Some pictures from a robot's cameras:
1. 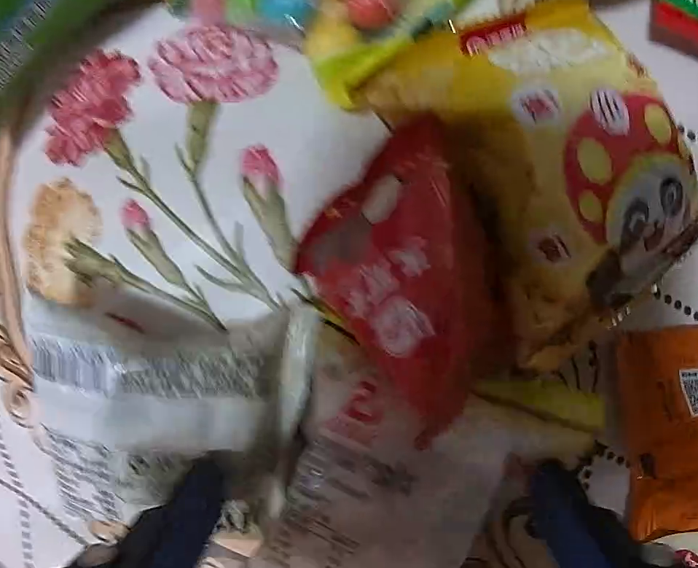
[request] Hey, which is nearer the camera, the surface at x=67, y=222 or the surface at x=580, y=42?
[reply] The surface at x=580, y=42.
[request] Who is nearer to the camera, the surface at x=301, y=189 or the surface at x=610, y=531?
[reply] The surface at x=610, y=531.
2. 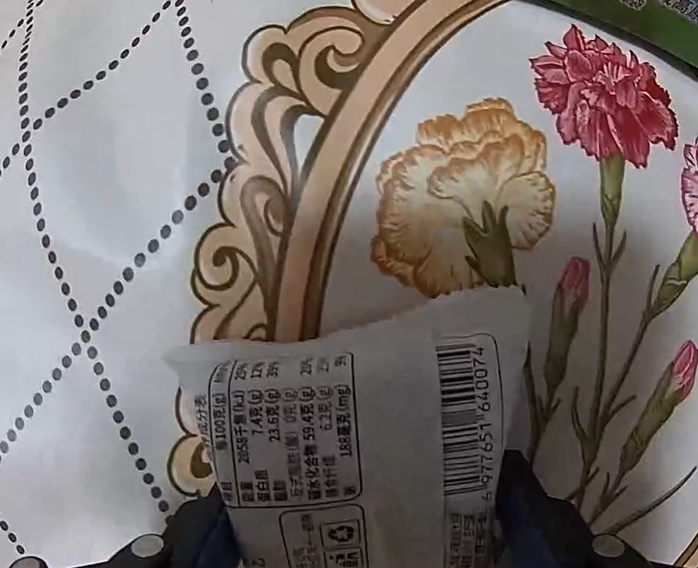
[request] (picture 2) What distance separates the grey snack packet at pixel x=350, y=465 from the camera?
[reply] 3.6 inches.
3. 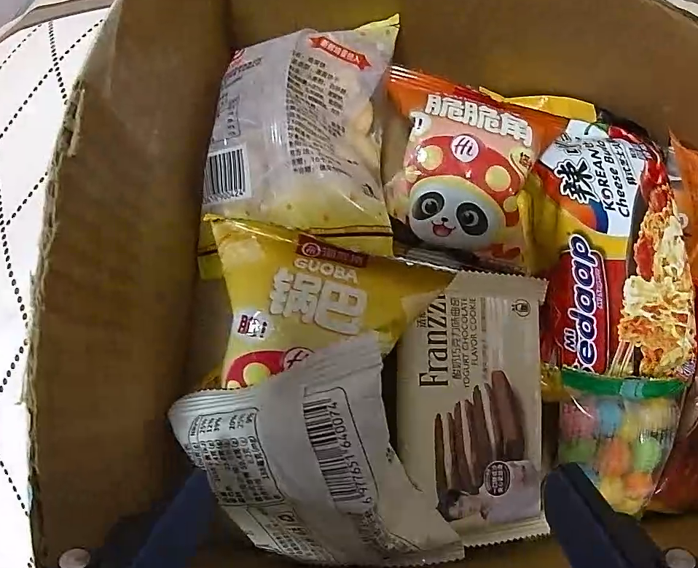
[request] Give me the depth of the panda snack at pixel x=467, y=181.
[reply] 7.1 inches.
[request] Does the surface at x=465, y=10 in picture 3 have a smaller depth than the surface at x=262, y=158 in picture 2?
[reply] Nope.
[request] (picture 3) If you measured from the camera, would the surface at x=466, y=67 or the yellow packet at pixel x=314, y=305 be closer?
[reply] The yellow packet at pixel x=314, y=305.
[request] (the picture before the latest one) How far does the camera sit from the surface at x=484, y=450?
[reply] 3.6 inches.
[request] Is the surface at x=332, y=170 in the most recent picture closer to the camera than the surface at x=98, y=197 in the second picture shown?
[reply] Nope.
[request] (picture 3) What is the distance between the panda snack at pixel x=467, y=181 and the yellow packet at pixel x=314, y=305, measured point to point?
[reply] 3.4 inches.
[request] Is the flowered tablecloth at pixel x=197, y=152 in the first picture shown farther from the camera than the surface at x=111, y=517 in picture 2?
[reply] Yep.
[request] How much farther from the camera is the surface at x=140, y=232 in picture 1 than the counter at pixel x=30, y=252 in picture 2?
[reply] 1.0 inches.
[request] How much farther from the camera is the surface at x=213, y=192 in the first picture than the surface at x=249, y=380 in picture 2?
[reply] 1.7 inches.
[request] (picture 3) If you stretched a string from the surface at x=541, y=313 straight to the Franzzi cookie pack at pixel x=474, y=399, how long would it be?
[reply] 2.1 inches.
